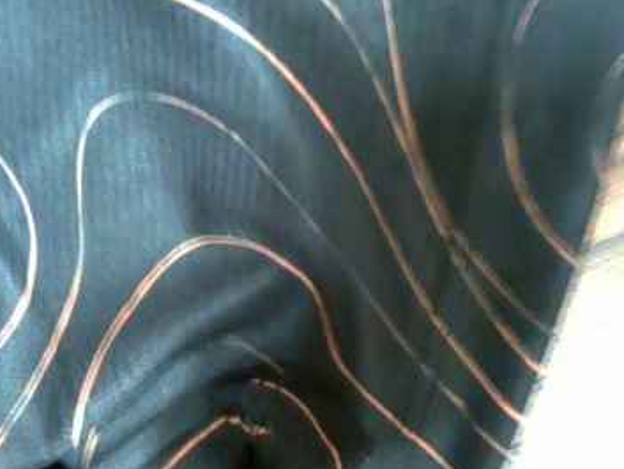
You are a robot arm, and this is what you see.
Query: Range to pixel (405, 292)? Reply in plain English.
Result: Looks like 9.6cm.
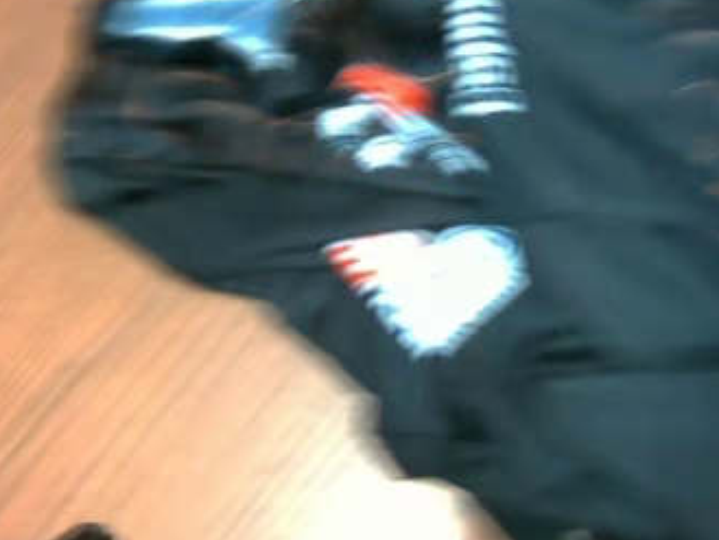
Query: Range to pixel (468, 210)? Reply in plain English.
Result: Looks like 21.9cm.
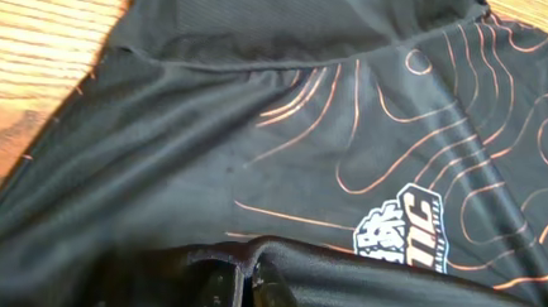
Query: Range to pixel (187, 101)? Reply in plain English.
Result: Looks like 17.1cm.
